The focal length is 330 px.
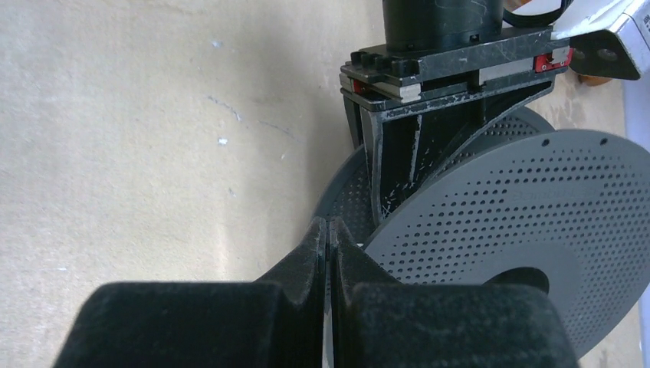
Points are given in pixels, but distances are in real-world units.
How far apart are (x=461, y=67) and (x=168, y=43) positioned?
7.64 inches

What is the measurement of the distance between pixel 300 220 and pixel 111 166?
12.9cm

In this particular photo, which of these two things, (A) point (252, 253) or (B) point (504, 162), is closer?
(B) point (504, 162)

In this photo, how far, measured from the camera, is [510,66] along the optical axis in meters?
0.153

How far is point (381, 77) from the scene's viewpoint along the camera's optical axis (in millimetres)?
151

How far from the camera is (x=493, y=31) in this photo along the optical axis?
0.152 metres

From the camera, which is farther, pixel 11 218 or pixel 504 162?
pixel 11 218

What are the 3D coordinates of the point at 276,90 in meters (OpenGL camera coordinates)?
(-0.042, 0.075, -0.252)

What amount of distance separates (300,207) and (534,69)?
169mm

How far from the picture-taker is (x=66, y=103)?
204mm

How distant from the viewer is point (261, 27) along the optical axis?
0.823ft

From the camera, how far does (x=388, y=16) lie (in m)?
0.164

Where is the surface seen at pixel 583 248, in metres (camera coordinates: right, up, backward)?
(0.141, -0.033, -0.183)

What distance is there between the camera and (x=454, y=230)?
163 millimetres

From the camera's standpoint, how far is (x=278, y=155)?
0.249 metres

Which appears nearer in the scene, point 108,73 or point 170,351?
point 170,351

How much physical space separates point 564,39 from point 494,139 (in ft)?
0.200
